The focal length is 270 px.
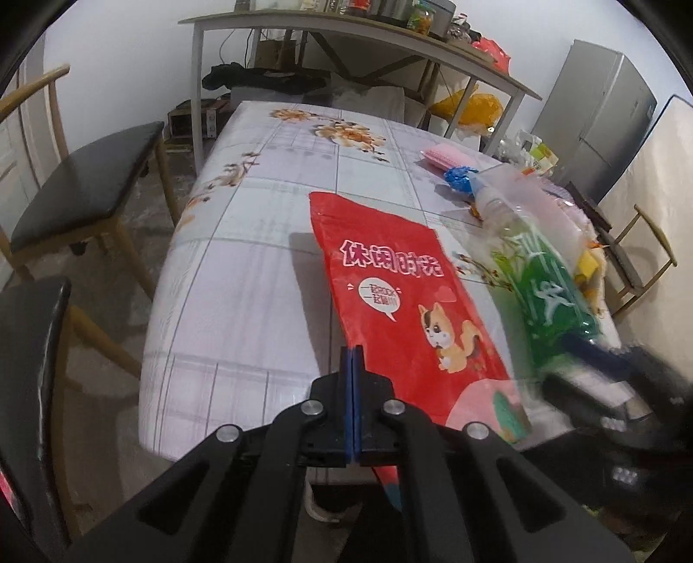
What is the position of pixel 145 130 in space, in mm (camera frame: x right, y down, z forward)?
(-509, -408, 434)

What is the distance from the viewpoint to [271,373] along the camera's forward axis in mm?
152

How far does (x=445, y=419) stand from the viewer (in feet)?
0.43

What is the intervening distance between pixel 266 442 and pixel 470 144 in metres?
1.87

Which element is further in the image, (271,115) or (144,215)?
(144,215)

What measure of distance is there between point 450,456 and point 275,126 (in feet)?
1.57

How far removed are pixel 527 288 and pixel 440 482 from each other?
0.775 feet

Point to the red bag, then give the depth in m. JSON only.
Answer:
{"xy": [402, 298], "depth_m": 0.169}

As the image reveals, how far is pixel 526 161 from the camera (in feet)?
3.94

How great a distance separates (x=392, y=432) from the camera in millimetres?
73

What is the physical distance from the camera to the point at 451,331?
0.17 m

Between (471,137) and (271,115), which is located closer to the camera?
(271,115)

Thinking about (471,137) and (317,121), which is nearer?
(317,121)

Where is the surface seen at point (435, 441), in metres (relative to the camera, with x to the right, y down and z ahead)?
(0.024, 0.041, 0.062)

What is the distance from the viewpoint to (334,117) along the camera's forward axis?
18.12 inches

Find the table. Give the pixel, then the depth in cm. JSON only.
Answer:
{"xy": [243, 269], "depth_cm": 19.2}

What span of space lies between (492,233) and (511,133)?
2.24 meters

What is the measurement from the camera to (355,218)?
20.1cm

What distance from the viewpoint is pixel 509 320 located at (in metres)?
0.23
